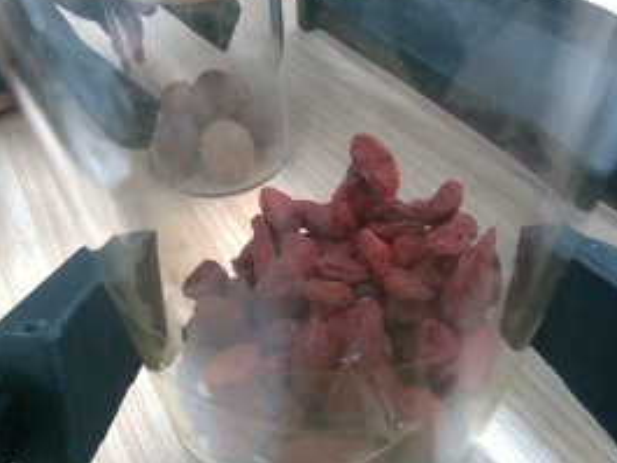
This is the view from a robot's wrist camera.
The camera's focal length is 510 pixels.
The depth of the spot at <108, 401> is 3.0 in.
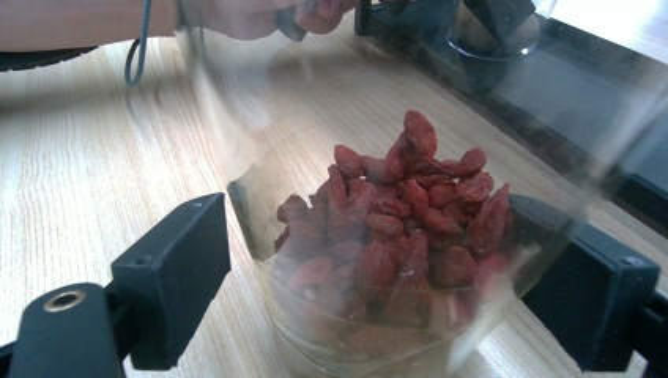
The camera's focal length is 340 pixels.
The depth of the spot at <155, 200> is 6.3 in.
